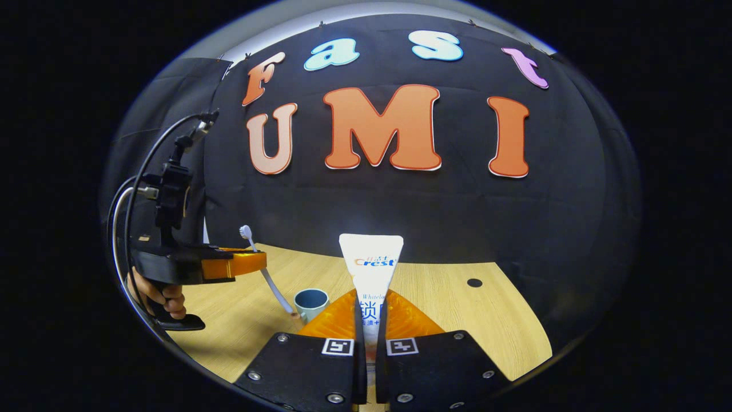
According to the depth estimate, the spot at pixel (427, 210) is 552 millimetres from the camera.
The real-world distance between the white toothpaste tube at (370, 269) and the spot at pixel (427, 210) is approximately 456 millimetres.
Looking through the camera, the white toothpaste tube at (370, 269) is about 139 millimetres away.
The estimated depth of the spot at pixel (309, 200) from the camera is 660 millimetres.
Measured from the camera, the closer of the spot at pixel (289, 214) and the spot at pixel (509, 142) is the spot at pixel (509, 142).
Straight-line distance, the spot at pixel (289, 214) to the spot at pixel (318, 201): 172 millimetres.
